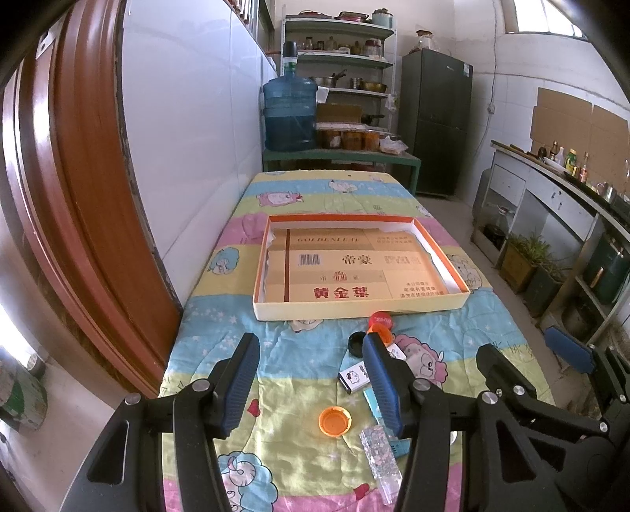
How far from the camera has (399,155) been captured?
1097 mm

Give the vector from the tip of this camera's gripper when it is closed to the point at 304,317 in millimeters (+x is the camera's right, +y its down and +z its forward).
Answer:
(-9, 16, 164)

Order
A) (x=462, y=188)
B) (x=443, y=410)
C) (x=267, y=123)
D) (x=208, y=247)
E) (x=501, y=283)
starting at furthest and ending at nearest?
(x=462, y=188)
(x=501, y=283)
(x=267, y=123)
(x=208, y=247)
(x=443, y=410)

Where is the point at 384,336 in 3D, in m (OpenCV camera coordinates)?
(0.083, 0.069, 0.261)

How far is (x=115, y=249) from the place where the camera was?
0.172 meters

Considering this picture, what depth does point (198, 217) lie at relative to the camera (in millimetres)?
359

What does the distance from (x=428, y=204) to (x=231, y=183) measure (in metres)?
1.973

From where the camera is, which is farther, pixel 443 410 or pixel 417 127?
pixel 417 127

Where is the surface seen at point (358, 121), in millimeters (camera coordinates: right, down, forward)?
(249, -834, 1096)

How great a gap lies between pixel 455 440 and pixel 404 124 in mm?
2404

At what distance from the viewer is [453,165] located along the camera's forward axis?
1.941m

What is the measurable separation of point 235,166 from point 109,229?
0.484 m

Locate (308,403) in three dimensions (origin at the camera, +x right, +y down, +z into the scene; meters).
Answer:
(-0.003, 0.127, 0.217)

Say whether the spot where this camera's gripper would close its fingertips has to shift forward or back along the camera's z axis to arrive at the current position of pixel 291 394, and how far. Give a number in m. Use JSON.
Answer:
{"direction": "forward", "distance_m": 0.093}

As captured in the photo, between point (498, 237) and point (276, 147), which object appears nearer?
point (276, 147)

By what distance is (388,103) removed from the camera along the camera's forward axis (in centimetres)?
169.2

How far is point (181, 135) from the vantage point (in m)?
0.267

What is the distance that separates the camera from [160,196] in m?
0.239

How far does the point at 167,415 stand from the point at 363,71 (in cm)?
273.2

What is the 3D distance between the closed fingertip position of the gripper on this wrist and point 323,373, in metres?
0.133

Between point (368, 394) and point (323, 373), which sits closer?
point (368, 394)

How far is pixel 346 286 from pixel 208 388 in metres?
0.287

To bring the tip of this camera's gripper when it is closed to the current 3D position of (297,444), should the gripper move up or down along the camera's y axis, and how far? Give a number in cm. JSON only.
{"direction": "down", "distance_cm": 12.1}

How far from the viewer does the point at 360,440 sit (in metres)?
0.186

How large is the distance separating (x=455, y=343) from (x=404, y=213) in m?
0.382

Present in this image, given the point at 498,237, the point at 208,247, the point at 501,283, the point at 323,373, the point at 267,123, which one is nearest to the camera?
the point at 323,373

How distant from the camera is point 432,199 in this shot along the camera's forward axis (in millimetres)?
2084
